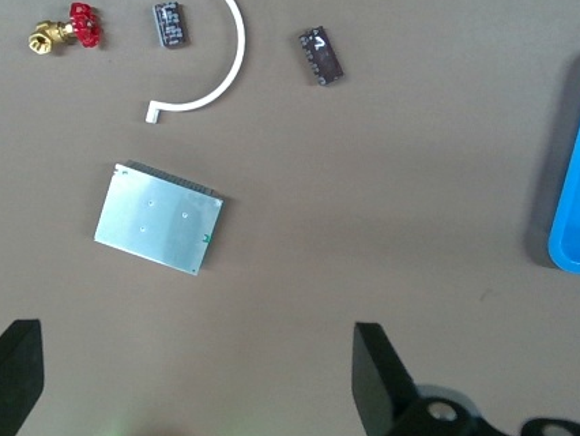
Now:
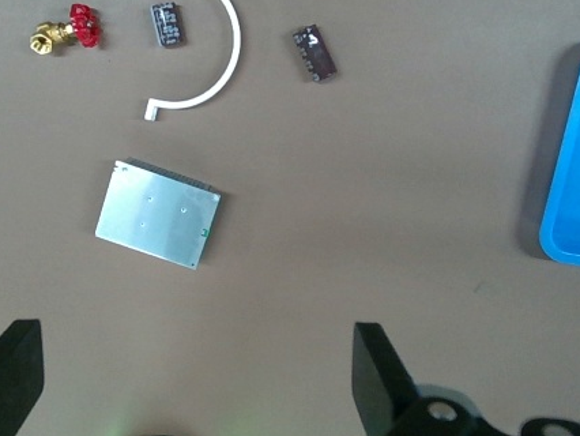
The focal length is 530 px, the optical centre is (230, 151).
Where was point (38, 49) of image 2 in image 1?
[37, 49]
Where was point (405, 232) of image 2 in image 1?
[410, 239]
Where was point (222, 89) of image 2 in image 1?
[225, 91]
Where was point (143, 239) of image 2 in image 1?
[143, 243]
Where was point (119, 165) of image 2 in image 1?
[119, 168]
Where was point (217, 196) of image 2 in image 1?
[219, 201]
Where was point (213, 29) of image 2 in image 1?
[216, 30]
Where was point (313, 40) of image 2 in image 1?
[320, 42]
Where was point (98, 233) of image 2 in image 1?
[97, 237]
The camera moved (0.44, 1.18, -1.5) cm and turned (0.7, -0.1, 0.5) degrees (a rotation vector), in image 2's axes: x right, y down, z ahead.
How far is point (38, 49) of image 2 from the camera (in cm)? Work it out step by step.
Same point in image 1: (37, 49)
Lens distortion: small
Without the rotation = (37, 49) rotated by (-0.7, 0.1, -0.5) degrees = (38, 57)
Shift in y = 57 - 49 = 8 px, too small to triangulate
Depth by eye ≈ 61.3 cm
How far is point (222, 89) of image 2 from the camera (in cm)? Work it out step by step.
Same point in image 1: (225, 91)
Lens distortion: small
Without the rotation = (225, 91) rotated by (-0.7, 0.1, -0.5) degrees = (225, 98)
Shift in y = 98 - 89 = 9 px, too small to triangulate
Depth by eye ≈ 63.9 cm
